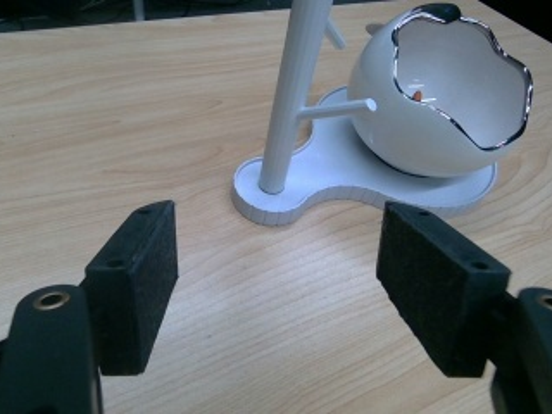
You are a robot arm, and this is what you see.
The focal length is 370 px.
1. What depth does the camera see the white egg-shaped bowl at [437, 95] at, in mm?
about 344 mm
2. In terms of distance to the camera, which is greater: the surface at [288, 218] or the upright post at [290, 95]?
the surface at [288, 218]
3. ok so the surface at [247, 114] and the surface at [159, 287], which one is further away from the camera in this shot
the surface at [247, 114]
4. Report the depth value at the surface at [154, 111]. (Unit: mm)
about 334 mm
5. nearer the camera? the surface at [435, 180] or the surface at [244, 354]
the surface at [244, 354]
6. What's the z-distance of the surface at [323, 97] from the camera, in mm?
about 371 mm
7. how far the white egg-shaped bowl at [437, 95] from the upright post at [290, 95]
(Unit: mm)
about 186 mm
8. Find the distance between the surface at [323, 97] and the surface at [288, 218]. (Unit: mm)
about 154 mm
